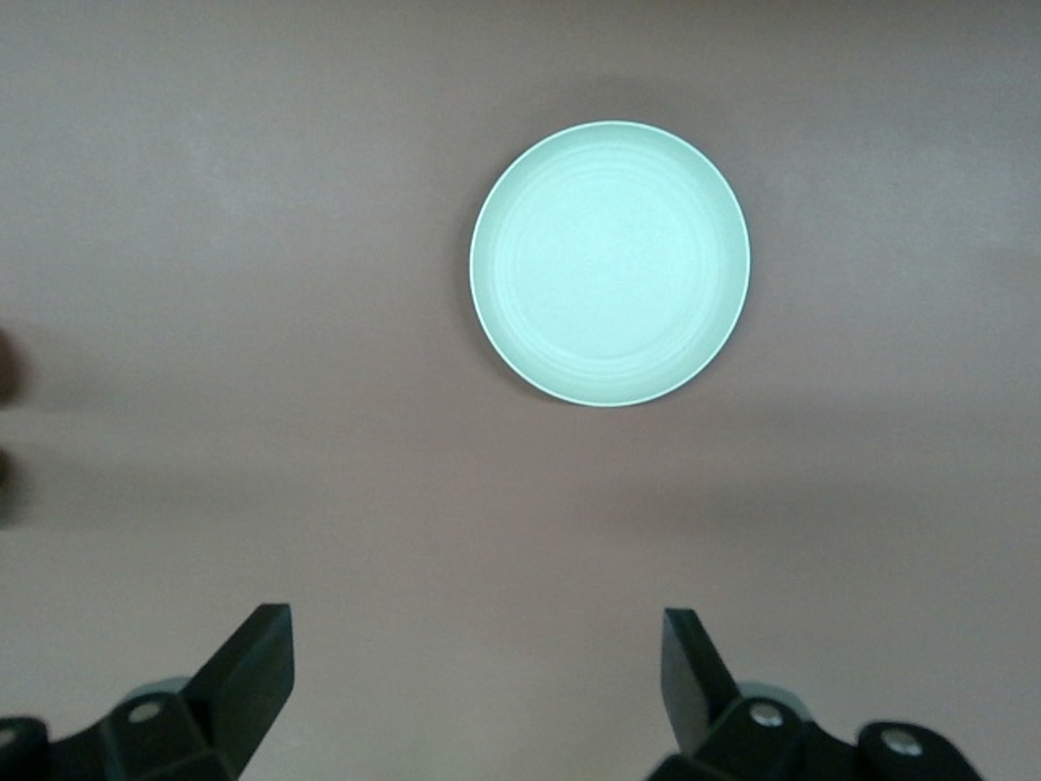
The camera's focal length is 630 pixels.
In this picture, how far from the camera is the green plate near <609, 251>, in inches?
20.6 in
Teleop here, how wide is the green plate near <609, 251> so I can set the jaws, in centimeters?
22.6 cm
